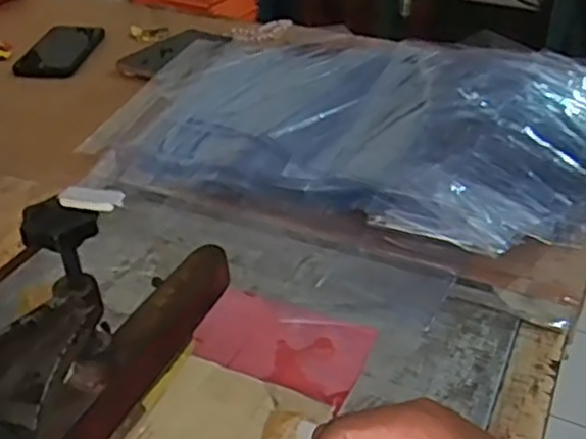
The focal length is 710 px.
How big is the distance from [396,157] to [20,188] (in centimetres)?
36.8

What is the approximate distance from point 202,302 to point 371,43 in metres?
0.61

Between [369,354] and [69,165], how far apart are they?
39.9cm

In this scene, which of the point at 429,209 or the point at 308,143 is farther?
the point at 308,143

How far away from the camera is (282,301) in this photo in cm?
56.8

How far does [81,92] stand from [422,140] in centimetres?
46.6

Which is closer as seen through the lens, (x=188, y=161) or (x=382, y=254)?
(x=382, y=254)

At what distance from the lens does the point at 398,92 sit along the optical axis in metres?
0.82

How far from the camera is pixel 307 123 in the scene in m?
0.72

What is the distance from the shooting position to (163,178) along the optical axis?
0.69 meters

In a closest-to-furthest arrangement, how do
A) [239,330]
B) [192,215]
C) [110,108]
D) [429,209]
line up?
1. [239,330]
2. [429,209]
3. [192,215]
4. [110,108]

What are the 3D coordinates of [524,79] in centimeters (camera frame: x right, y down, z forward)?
(26.3, -16.0, 80.1)

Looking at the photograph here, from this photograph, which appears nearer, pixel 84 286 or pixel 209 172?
pixel 84 286

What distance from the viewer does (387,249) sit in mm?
620

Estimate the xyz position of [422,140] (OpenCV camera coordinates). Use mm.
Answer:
(123, -75, 671)

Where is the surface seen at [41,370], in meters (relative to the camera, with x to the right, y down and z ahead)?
(-0.116, 0.070, 0.332)

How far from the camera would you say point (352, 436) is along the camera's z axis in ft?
1.21

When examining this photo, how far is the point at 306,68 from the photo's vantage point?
2.876 feet

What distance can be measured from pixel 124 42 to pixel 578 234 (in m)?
0.69

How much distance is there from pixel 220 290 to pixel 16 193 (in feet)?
1.02

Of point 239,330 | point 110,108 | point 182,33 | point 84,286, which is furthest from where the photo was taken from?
point 182,33

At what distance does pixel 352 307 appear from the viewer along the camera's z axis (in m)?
0.56

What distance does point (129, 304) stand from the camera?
0.57 meters
